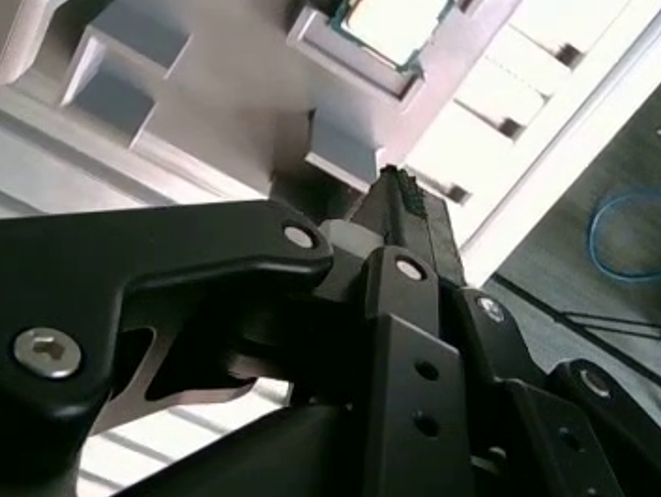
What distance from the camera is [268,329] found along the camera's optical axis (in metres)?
0.113

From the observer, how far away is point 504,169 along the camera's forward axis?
348mm

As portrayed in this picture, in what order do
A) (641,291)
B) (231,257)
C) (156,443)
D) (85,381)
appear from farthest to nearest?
(641,291) > (156,443) > (231,257) > (85,381)

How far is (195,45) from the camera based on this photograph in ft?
1.028

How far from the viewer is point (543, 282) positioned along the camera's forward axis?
4.673 ft

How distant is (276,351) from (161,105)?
23.7 cm

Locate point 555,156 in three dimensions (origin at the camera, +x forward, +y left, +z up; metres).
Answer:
(0.343, -0.104, 0.042)

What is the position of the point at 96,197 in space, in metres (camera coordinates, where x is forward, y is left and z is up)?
(0.360, 0.112, 0.024)

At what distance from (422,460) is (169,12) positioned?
268mm

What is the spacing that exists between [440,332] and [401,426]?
1.69 inches

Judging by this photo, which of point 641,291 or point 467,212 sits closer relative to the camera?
point 467,212

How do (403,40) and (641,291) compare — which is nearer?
(403,40)

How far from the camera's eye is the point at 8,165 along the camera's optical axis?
0.351 m

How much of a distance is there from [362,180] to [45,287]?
0.741 feet

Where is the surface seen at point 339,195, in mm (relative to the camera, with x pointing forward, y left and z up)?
(335, -4, 23)

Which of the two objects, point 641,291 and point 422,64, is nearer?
point 422,64

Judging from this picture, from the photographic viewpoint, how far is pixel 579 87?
12.84 inches

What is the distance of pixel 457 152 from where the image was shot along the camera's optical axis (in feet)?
1.131

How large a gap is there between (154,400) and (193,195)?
262mm

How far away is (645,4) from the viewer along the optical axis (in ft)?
1.009

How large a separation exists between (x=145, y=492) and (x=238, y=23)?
0.870 ft

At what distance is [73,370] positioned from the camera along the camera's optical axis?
7.5 centimetres

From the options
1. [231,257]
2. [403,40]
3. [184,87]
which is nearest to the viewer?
[231,257]
